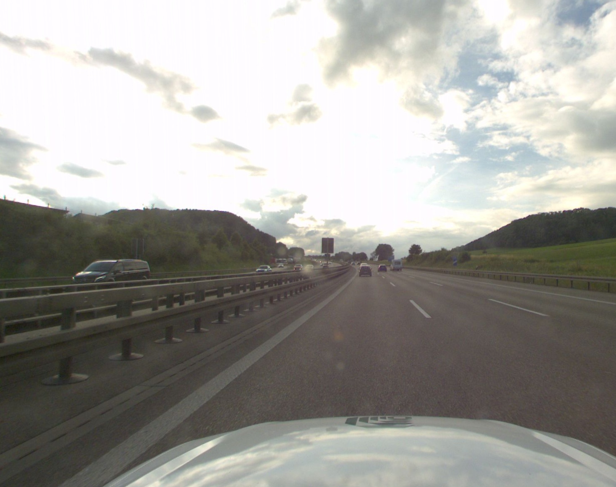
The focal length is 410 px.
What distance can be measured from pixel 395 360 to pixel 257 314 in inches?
279

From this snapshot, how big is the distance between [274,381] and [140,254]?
44160 millimetres

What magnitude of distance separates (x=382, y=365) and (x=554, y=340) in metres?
3.80

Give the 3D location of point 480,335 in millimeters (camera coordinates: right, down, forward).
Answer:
(3626, 1883, 7932)

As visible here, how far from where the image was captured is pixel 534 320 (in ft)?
32.1

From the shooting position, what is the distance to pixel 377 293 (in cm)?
2130

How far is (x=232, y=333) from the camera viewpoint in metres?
9.33

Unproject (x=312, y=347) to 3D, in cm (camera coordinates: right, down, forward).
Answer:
(13, 190, 751)

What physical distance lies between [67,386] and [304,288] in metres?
18.9

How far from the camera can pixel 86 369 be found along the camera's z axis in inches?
247

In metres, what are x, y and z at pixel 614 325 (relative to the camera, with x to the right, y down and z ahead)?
(7.20, 1.89, 8.44)

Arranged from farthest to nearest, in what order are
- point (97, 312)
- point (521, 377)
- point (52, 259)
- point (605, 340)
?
point (52, 259) → point (97, 312) → point (605, 340) → point (521, 377)

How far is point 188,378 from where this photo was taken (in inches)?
226

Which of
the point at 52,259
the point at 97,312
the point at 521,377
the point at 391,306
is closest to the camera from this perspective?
the point at 521,377

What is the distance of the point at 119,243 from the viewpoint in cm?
4794

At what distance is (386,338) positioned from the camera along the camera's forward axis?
8105 millimetres

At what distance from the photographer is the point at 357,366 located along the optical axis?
602cm

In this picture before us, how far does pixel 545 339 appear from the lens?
7302mm

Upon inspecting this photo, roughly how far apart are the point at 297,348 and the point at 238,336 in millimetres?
1981

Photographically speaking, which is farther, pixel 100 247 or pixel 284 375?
pixel 100 247

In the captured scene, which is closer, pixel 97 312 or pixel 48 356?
pixel 48 356

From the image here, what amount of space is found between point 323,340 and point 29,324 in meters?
4.73

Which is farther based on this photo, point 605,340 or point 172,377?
point 605,340
